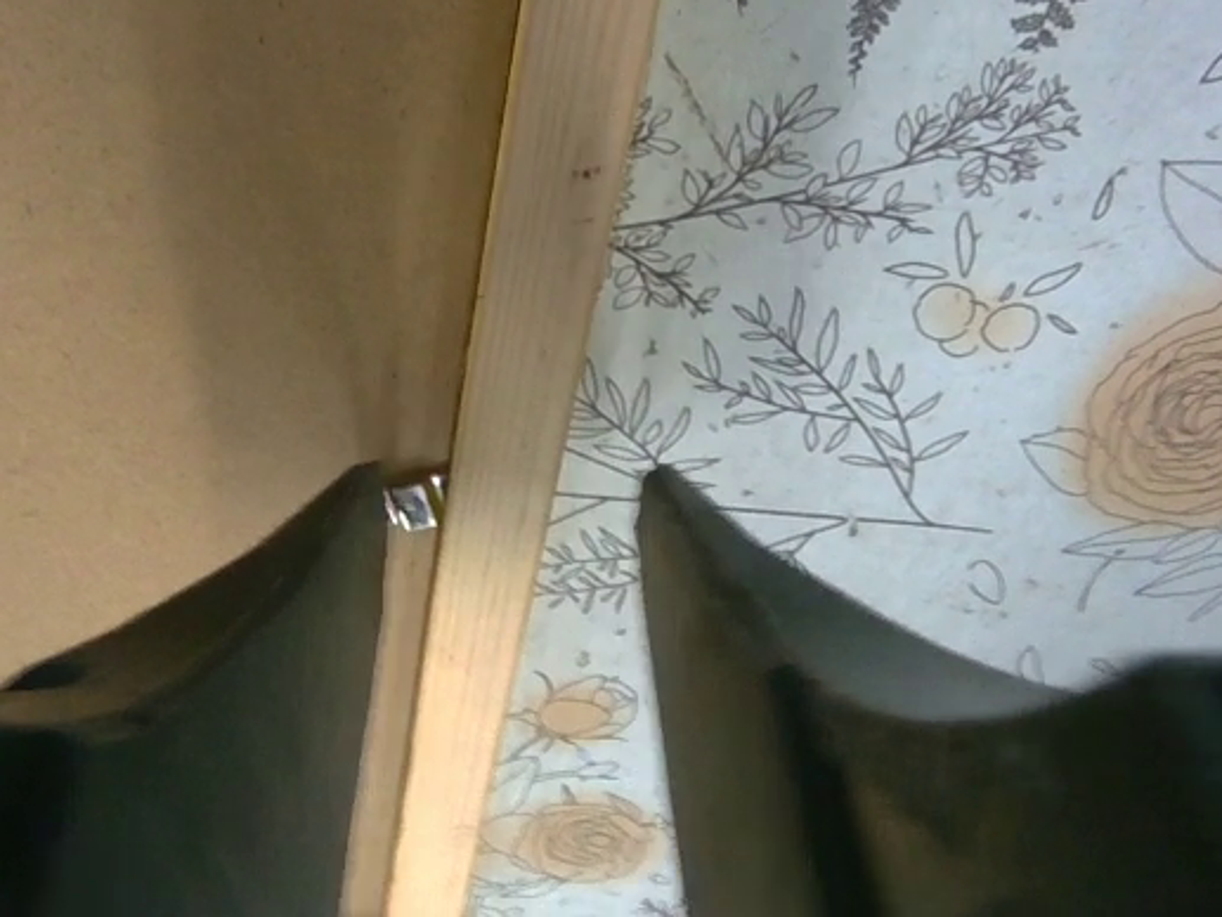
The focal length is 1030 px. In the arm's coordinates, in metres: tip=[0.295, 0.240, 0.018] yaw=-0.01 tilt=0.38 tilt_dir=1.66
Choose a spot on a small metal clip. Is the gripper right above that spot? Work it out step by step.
Small metal clip: pixel (412, 497)
Going straight down, the gripper lands at: (511, 467)
Gap right in the image: about -0.016 m
Gap up in the image: about -0.008 m
Image right, in the arm's axes = (cos(yaw), sin(yaw)) = (cos(-0.01), sin(-0.01)) = (1.000, -0.010)
Image up, in the arm's axes = (-sin(yaw), cos(yaw)) = (0.010, 1.000)
Move = gap right * image right + gap up * image up = -0.016 * (1.000, -0.010) + (-0.008) * (0.010, 1.000) = (-0.016, -0.008) m
Goal = tip + move = (0.295, 0.240) + (-0.016, -0.008) = (0.279, 0.232) m
Length of the move = sqrt((-0.016)^2 + (-0.008)^2) = 0.018 m
Lined up (within 0.02 m)? 0.018 < 0.02, so yes
